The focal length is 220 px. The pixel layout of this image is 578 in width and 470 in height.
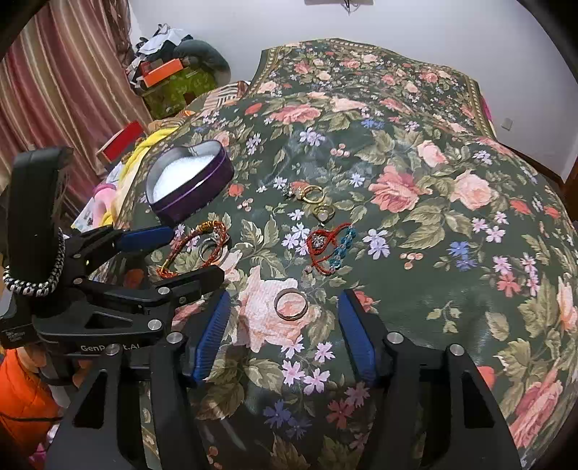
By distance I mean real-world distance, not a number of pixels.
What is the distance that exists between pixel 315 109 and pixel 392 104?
191 mm

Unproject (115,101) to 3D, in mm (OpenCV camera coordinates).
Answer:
(-1286, -1064, 1107)

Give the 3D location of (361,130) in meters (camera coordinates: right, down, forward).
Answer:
(0.084, -0.116, 0.207)

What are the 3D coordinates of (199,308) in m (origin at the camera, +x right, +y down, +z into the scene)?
(-0.060, 0.050, 0.149)

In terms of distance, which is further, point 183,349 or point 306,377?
point 306,377

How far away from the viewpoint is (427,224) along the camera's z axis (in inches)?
5.35

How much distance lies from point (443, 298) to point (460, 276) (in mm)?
16

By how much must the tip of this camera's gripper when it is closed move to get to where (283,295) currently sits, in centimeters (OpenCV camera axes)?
(0.0, 0.2, 1.8)

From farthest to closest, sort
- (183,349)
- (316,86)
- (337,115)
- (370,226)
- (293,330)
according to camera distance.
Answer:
(316,86), (337,115), (370,226), (293,330), (183,349)

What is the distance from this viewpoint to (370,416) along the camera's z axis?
76 millimetres

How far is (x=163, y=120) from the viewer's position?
85.0 centimetres

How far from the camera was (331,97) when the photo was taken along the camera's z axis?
0.883ft

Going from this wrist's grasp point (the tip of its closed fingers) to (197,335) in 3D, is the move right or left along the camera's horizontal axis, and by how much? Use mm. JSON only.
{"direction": "left", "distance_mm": 33}

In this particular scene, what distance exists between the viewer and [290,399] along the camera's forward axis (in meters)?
0.10

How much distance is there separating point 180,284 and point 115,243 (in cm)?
8.8

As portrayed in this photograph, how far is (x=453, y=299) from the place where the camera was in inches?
3.47

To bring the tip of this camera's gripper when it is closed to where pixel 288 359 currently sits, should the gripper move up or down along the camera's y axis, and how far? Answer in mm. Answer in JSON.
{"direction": "down", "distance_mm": 33}

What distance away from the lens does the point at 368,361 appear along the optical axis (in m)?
0.07

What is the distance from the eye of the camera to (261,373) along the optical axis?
0.11 m

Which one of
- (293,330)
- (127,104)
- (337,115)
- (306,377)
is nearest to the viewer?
(306,377)

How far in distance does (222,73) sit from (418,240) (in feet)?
6.28

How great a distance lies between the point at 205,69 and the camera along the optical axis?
1.28 metres

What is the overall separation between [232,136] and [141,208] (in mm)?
147

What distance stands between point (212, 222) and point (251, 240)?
1.54 inches

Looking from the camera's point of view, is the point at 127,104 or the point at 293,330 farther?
the point at 127,104

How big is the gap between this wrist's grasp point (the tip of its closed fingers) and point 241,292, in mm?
38

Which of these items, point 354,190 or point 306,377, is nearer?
point 306,377
